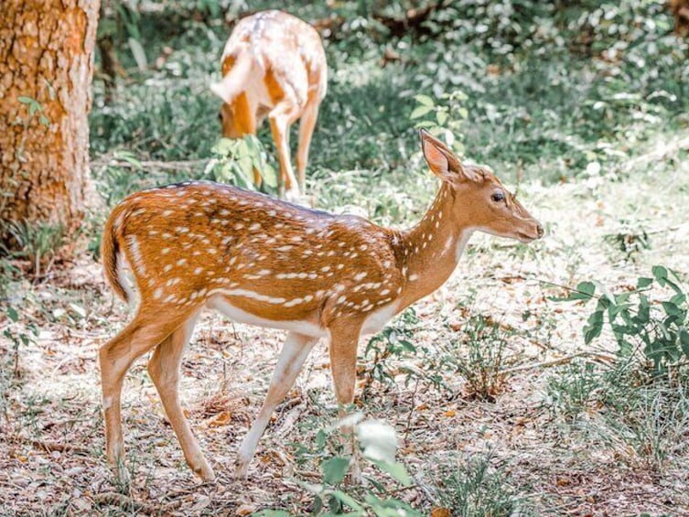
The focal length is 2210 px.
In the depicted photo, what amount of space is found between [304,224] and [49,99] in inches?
235

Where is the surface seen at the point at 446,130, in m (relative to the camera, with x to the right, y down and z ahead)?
(0.74, -0.94, 16.17)

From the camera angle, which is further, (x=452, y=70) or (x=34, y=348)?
(x=452, y=70)

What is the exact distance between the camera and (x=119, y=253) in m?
9.87

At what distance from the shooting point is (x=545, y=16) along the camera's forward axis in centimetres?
2753

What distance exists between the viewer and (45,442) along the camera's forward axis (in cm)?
1080

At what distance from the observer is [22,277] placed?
15.2m

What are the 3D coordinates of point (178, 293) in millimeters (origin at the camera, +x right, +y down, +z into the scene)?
(-710, 149, 9484)

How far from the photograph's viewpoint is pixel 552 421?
35.8 ft

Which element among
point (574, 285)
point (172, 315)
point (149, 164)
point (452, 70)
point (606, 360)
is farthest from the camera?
point (452, 70)

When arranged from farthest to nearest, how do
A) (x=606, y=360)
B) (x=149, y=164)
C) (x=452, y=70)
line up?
(x=452, y=70), (x=149, y=164), (x=606, y=360)

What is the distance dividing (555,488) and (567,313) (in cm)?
414

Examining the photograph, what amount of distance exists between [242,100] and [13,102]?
2.99m

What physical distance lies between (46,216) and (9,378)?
368cm

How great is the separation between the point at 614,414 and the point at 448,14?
16.8 metres

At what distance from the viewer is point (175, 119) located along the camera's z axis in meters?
21.2

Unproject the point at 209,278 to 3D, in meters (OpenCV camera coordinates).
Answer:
(-0.58, 0.09, 9.55)

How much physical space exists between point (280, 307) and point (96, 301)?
16.8ft

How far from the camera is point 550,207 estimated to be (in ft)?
53.5

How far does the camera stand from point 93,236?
16.2m

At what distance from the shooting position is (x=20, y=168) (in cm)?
1564

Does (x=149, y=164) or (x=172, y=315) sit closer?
(x=172, y=315)

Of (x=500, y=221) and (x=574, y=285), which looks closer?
(x=500, y=221)
